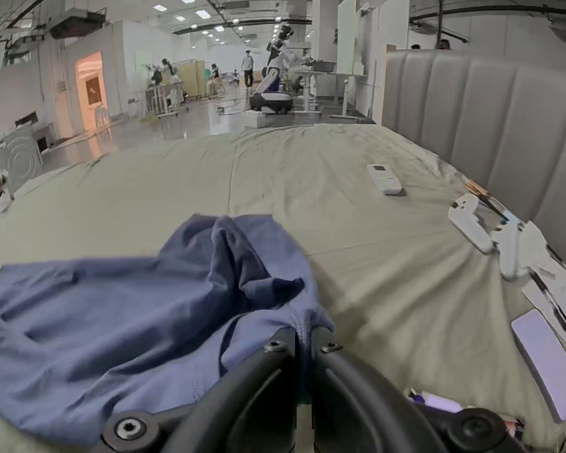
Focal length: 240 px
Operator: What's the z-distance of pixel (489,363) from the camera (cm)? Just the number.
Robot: 16.7
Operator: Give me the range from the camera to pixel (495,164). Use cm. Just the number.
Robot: 40.7
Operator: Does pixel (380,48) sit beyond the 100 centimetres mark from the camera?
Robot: yes
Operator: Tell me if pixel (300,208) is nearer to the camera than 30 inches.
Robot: yes
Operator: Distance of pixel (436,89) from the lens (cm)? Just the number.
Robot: 55.2
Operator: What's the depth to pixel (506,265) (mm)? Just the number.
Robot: 259
